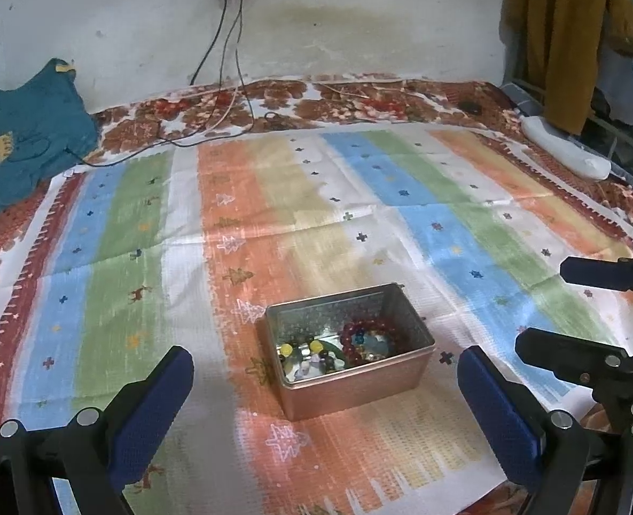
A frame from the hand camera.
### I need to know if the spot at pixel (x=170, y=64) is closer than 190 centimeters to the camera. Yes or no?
yes

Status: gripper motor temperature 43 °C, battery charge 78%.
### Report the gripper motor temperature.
43 °C

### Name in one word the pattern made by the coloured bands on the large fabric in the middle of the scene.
Stripes

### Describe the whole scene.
An open rectangular metallic container holding beads and other small items sits on a multicoloured striped cloth with star shapes on it. Dark gripper fingers reach in from the lower left and right. Behind the cloth are a floral fabric, some loose cables, a teal cloth item and a pale wall.

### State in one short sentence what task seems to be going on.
The grippers seem to be about to handle an open container of small items on a cloth.

